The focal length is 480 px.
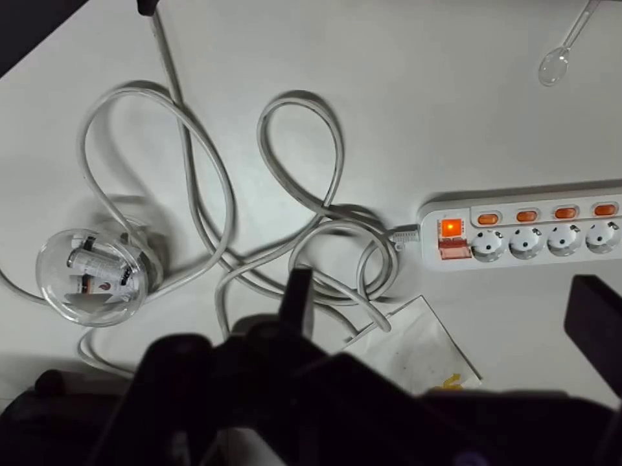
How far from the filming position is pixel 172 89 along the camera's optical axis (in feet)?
1.731

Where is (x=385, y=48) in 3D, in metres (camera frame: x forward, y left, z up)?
(0.495, -0.079, 0.194)

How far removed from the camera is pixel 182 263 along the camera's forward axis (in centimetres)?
60.4

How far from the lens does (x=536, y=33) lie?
1.552ft

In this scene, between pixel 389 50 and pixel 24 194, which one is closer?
pixel 389 50

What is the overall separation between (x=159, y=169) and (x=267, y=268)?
0.561 feet

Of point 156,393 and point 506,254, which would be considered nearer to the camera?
point 156,393

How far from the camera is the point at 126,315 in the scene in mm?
578

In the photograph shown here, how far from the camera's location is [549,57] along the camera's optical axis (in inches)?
18.85

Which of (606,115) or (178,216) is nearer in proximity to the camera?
(606,115)

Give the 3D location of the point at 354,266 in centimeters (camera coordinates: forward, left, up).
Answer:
(58.3, -5.5, -4.2)

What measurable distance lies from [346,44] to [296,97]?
2.99 inches

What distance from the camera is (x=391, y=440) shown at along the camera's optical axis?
2.91 inches

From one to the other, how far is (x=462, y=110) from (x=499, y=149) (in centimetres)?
6.2

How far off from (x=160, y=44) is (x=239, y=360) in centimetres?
48.1

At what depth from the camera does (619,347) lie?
0.124 m

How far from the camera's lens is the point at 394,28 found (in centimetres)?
48.7
